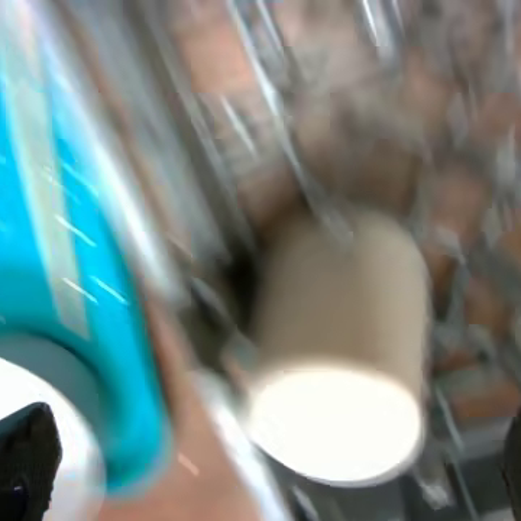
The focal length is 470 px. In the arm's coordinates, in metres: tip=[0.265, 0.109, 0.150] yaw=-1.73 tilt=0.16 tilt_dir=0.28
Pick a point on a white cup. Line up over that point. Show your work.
White cup: pixel (343, 361)
Where the gripper would land: (296, 288)
Offset right in the image: about 0.016 m
Offset up in the image: about -0.009 m
Image right, in the arm's axes = (cos(yaw), sin(yaw)) = (cos(-1.73), sin(-1.73)) = (-0.159, -0.987)
Image up, in the arm's axes = (-sin(yaw), cos(yaw)) = (0.987, -0.159)
Move = offset right * image right + offset up * image up = 0.016 * (-0.159, -0.987) + (-0.009) * (0.987, -0.159) = (-0.011, -0.014) m
Target = tip + move = (0.265, 0.109) + (-0.011, -0.014) = (0.254, 0.095) m
Length of the move = sqrt((-0.011)^2 + (-0.014)^2) = 0.018 m
Lined up to begin with (within 0.02 m)? 0.018 < 0.02, so yes
